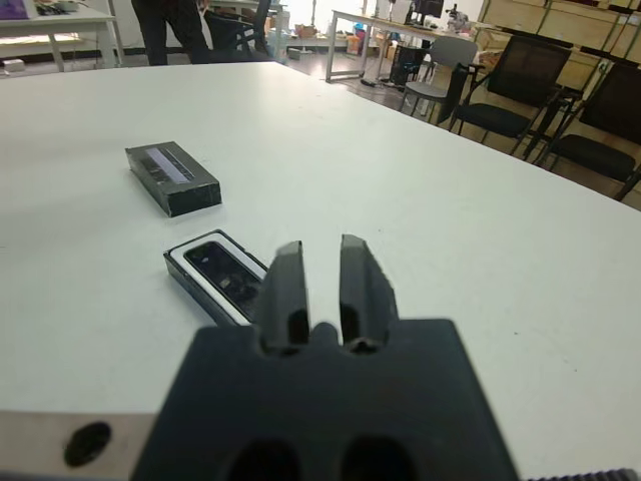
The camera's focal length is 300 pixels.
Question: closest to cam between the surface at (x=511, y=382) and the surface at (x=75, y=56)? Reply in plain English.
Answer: It's the surface at (x=511, y=382).

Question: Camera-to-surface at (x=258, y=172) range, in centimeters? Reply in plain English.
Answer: The camera is 38.0 cm from the surface at (x=258, y=172).

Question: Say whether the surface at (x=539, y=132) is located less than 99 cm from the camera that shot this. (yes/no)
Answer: no

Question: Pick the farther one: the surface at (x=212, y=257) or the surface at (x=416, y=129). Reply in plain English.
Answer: Farther: the surface at (x=416, y=129)

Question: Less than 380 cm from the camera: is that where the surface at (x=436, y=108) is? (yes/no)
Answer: yes

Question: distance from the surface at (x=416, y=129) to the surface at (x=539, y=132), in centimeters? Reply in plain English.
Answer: 195.7 cm or so.

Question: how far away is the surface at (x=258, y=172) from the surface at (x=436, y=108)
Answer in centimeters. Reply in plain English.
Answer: Looks like 250.5 cm.

